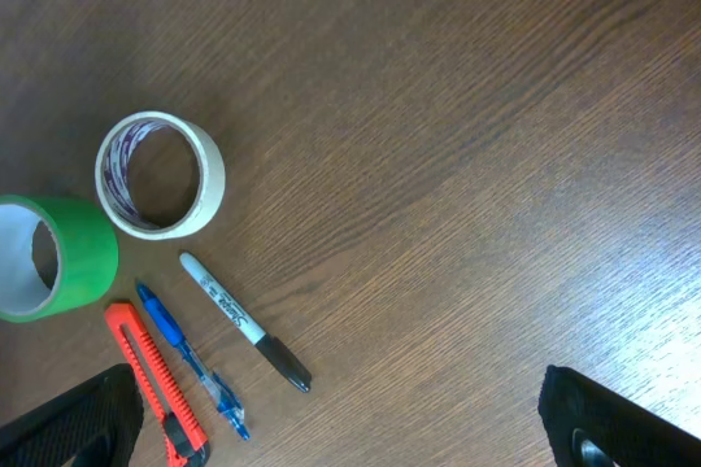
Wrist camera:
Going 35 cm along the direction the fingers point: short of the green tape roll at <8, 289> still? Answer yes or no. No.
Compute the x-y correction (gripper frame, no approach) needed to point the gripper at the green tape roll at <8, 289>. Left by 0.254 m and down by 0.099 m.
